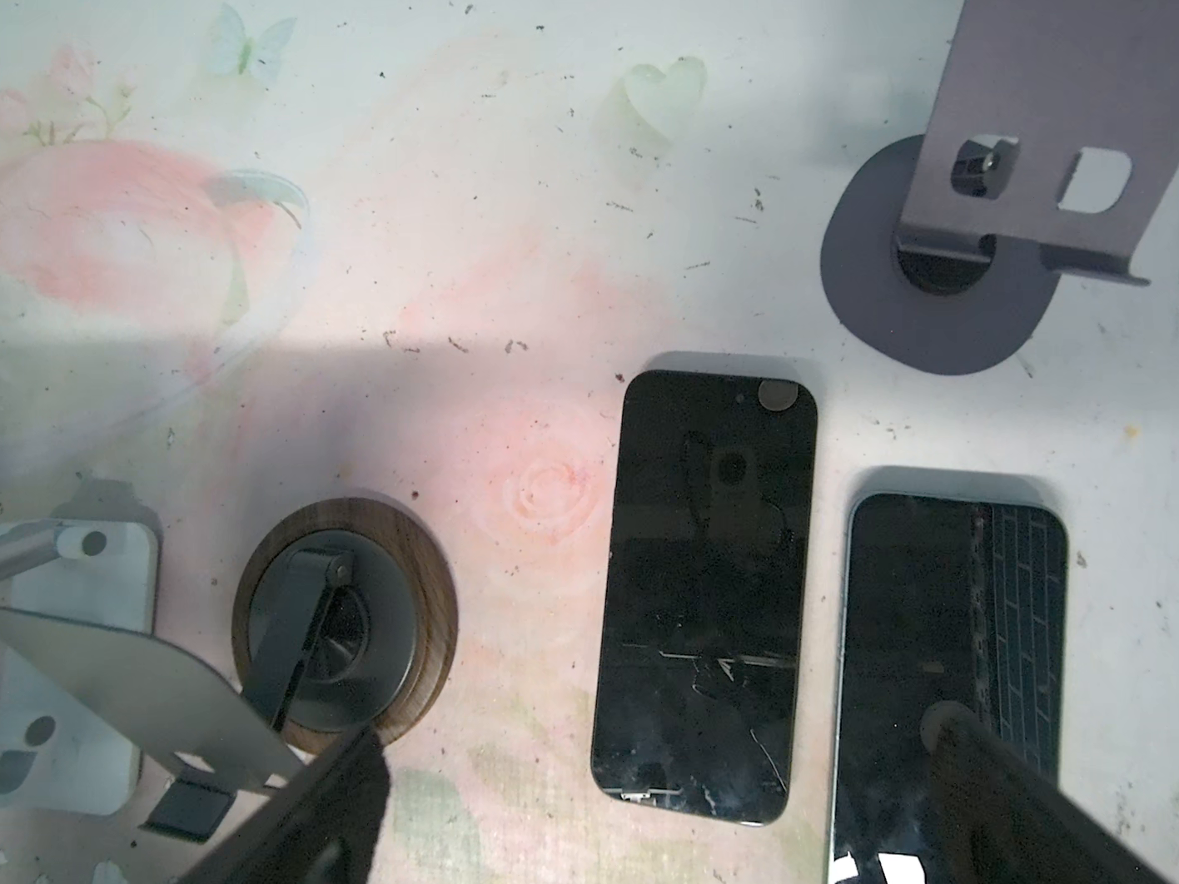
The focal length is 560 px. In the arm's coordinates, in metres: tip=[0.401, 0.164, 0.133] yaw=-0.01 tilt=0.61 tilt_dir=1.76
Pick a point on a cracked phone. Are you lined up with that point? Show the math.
Cracked phone: at (701, 596)
Going straight down, the gripper lands at: (689, 611)
Gap right in the picture ≈ 0.005 m
Gap up in the picture ≈ 0.005 m
Picture right, in the arm's axes = (cos(yaw), sin(yaw)) = (cos(-0.01), sin(-0.01)) = (1.000, -0.010)
Picture up, in the arm's axes = (-sin(yaw), cos(yaw)) = (0.010, 1.000)
Move = gap right × picture right + gap up × picture up = 0.005 × (1.000, -0.010) + 0.005 × (0.010, 1.000) = (0.005, 0.005) m
Target = tip + move = (0.401, 0.164) + (0.005, 0.005) = (0.406, 0.169) m
Distance to move = √(0.005² + 0.005²) = 0.007 m
Lined up (within 0.02 m)? 0.007 < 0.02, so yes
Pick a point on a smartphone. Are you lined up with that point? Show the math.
Smartphone: at (963, 638)
Going straight down, the gripper lands at: (689, 611)
Gap right in the picture ≈ 0.095 m
Gap up in the picture ≈ -0.006 m
Picture right, in the arm's axes = (cos(yaw), sin(yaw)) = (cos(-0.01), sin(-0.01)) = (1.000, -0.010)
Picture up, in the arm's axes = (-sin(yaw), cos(yaw)) = (0.010, 1.000)
Move = gap right × picture right + gap up × picture up = 0.095 × (1.000, -0.010) + (-0.006) × (0.010, 1.000) = (0.095, -0.007) m
Target = tip + move = (0.401, 0.164) + (0.095, -0.007) = (0.496, 0.157) m
Distance to move = √(0.095² + (-0.007)²) = 0.095 m
Lined up (within 0.02 m)? 0.095 ≥ 0.02, so no
